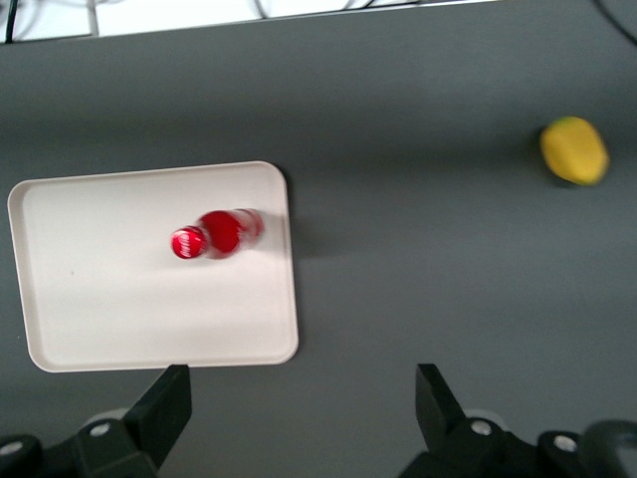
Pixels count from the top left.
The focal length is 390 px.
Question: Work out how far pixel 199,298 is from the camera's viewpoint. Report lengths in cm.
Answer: 51.5 centimetres

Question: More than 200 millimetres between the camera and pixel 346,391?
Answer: Yes

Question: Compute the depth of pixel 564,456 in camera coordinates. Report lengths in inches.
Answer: 3.3 inches

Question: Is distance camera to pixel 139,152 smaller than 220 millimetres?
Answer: No

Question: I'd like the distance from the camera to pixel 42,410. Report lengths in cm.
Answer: 54.0 centimetres

